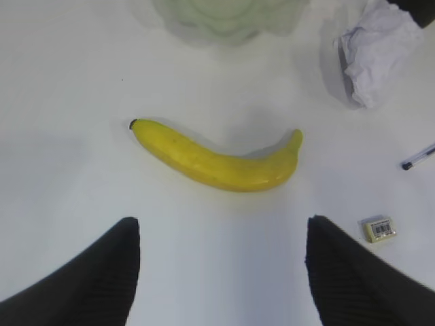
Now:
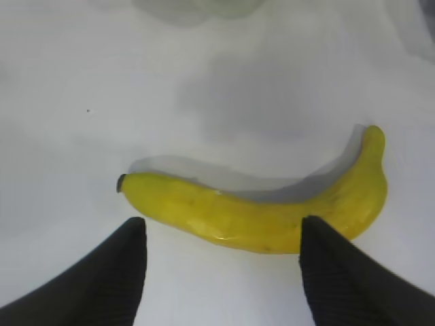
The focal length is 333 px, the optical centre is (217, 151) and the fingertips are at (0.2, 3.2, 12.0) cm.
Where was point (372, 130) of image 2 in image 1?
[295, 131]
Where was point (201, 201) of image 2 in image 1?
[180, 142]
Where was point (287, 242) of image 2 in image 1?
[226, 176]
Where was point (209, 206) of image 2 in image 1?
[184, 145]
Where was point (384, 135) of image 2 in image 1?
[302, 135]
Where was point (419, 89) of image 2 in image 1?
[330, 116]
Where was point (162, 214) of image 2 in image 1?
[154, 144]
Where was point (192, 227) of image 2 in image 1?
[171, 154]
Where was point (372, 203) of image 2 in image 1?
[286, 171]
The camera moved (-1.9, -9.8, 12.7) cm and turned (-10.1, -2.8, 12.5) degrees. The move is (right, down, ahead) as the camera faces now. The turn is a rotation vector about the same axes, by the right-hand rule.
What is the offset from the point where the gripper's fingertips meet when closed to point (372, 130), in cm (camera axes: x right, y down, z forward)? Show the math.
Match in image 1: (295, 131)
Lens distortion: small
Without the rotation = (295, 131) rotated by (10.1, 2.8, -12.5) degrees = (302, 51)
Disparity in y = 51 - 130 = -79 px
Pixels from centre = 51 - 151 = -100 px
Depth = (focal length × move down - pixels from centre × move ahead) / disparity = (333 × (-9.8) - (-100) × 12.7) / (-79) = (-3263.4 - (-1270)) / (-79) = -1993.4 / (-79) = 25.2 cm
Right of the camera = (x - centre x) × depth / focal length = (372 - 217) × 25.2 / 333 = 11.7 cm
Down from the camera = (y - centre y) × depth / focal length = (130 - 151) × 25.2 / 333 = -1.6 cm
From the fingertips = (right, down, depth) - fingertips = (11.7, -1.6, 25.2) - (0.2, 3.2, 12.0) = (11.5, -4.8, 13.2) cm
Between the fingers? no
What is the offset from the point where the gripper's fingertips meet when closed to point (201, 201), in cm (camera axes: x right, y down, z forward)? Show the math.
Match in image 1: (180, 142)
Lens distortion: small
Without the rotation = (180, 142) rotated by (10.1, 2.8, -12.5) degrees = (188, 90)
Disparity in y = 90 - 201 = -111 px
Pixels from centre = 90 - 151 = -61 px
Depth = (focal length × move down - pixels from centre × move ahead) / disparity = (333 × (-9.8) - (-61) × 12.7) / (-111) = (-3263.4 - (-774.7)) / (-111) = -2488.7 / (-111) = 22.4 cm
Right of the camera = (x - centre x) × depth / focal length = (201 - 217) × 22.4 / 333 = -1.1 cm
Down from the camera = (y - centre y) × depth / focal length = (201 - 151) × 22.4 / 333 = 3.4 cm
From the fingertips = (right, down, depth) - fingertips = (-1.1, 3.4, 22.4) - (0.2, 3.2, 12.0) = (-1.3, 0.2, 10.4) cm
Between the fingers? no
